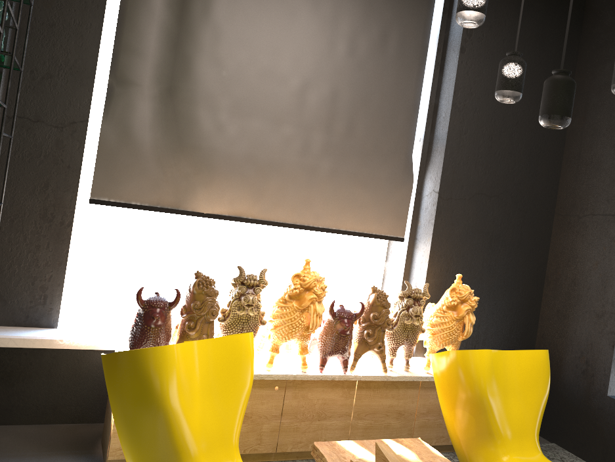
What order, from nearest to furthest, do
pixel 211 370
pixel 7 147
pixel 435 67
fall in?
pixel 211 370 < pixel 7 147 < pixel 435 67

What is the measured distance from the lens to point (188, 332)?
10.1ft

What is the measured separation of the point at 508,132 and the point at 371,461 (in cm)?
260

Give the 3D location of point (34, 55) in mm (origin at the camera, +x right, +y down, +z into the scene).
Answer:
(-1523, -978, 3207)

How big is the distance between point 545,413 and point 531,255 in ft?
3.87

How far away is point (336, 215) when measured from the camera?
4037 mm

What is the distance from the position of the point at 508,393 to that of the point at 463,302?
27.8 inches

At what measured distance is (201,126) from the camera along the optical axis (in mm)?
3574

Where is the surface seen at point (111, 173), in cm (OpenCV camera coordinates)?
(-116, -34, 344)

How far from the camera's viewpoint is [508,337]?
4467 millimetres

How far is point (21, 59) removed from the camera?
290cm

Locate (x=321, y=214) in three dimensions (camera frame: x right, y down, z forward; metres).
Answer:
(0.10, -0.11, 3.99)

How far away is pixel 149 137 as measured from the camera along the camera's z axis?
3487 millimetres

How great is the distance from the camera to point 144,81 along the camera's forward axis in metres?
3.44

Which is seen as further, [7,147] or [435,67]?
[435,67]

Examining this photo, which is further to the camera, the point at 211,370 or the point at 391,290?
the point at 391,290

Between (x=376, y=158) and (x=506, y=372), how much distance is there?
1.70 metres

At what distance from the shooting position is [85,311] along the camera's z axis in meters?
3.75

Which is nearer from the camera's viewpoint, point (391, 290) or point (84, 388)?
point (84, 388)

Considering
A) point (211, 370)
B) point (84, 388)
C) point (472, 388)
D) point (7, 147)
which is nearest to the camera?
point (211, 370)

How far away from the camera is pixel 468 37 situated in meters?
4.03

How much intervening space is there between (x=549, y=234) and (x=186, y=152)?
9.36 feet

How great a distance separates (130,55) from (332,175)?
1.50m
